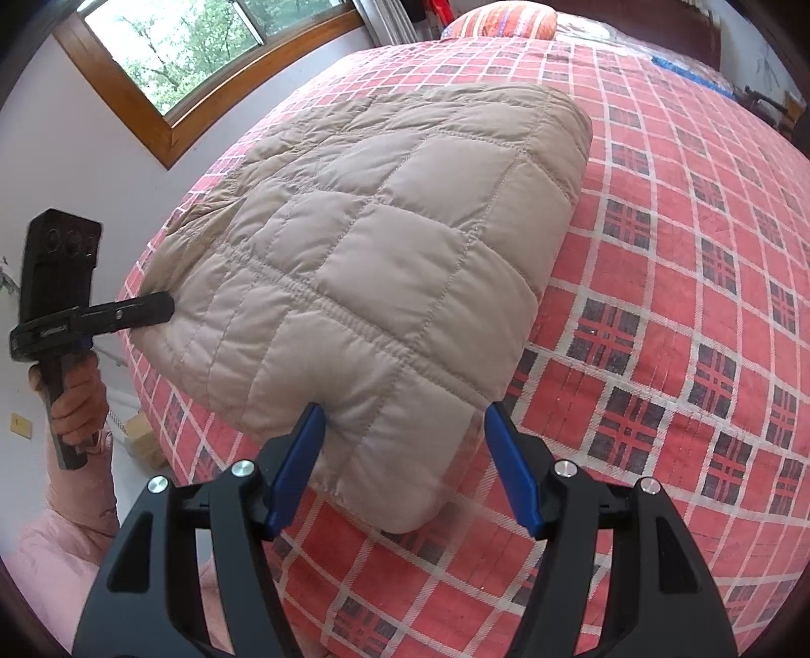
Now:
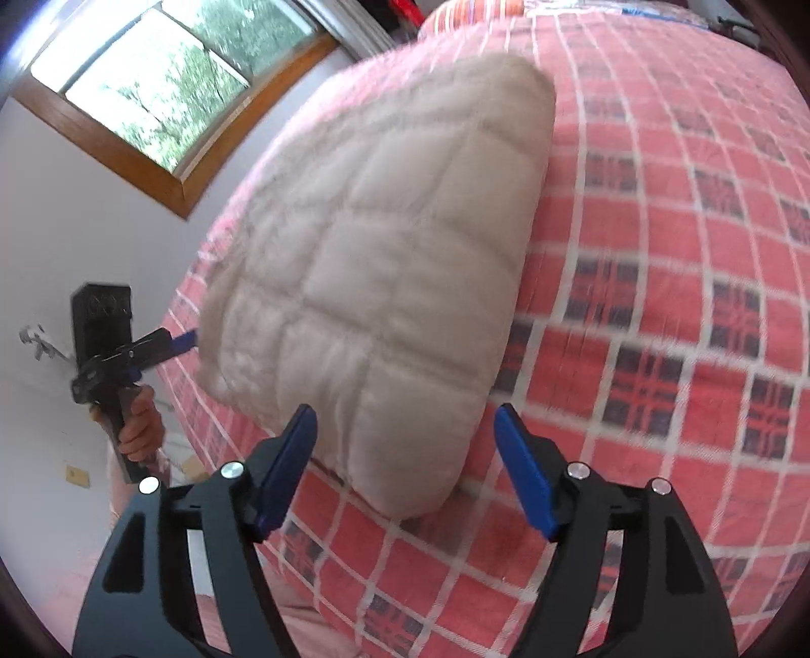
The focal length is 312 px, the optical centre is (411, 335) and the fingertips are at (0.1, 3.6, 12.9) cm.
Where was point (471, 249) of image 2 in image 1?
[510, 275]
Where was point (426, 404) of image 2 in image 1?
[450, 423]
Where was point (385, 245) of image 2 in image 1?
[432, 248]
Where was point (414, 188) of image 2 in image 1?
[463, 199]
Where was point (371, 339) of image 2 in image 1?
[405, 348]
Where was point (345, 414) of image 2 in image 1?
[360, 418]
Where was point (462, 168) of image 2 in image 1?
[511, 192]
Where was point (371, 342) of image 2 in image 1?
[404, 351]
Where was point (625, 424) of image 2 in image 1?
[608, 458]
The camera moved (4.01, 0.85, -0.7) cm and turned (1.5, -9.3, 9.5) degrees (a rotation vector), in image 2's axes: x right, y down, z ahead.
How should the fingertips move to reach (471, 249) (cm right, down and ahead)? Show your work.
Match in image 1: (510, 275)
Lens distortion: small
With the camera's turn undone = (510, 275) rotated by (-1.5, 9.3, -9.5) degrees = (557, 259)
Shift in x = 557 − 471 = 86 px
Pixels from centre = 557 − 411 = 146 px
Depth = (focal length × move right − pixels from centre × move ahead) ÷ shift = (312 × 4.01 − 146 × (-0.7)) ÷ 86 = (1251.12 − (-102.2)) ÷ 86 = 1353.32 ÷ 86 = 15.7 cm
Right of the camera ≈ 3.1 cm
Down from the camera ≈ -4.5 cm
Offset = (right, down, depth) − fingertips = (3.1, -4.5, 15.7) − (0.1, 3.6, 12.9) = (3.0, -8.1, 2.8) cm
Would the fingertips close on that exact spot? no
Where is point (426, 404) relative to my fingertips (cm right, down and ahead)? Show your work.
Match in image 1: (450, 423)
Lens distortion: small
With the camera's turn undone = (450, 423) rotated by (-1.5, 9.3, -9.5) degrees = (519, 423)
Shift in x = 519 − 426 = 93 px
Pixels from centre = 519 − 411 = 108 px
Depth = (focal length × move right − pixels from centre × move ahead) ÷ shift = (312 × 4.01 − 108 × (-0.7)) ÷ 93 = (1251.12 − (-75.6)) ÷ 93 = 1326.72 ÷ 93 = 14.3 cm
Right of the camera = (x − centre x) × depth ÷ focal length = (426 − 411) × 14.3 ÷ 312 = 0.7 cm
Down from the camera = (y − centre y) × depth ÷ focal length = (404 − 335) × 14.3 ÷ 312 = 3.2 cm
Offset = (right, down, depth) − fingertips = (0.7, 3.2, 14.3) − (0.1, 3.6, 12.9) = (0.6, -0.4, 1.4) cm
Would the fingertips close on that exact spot? maybe
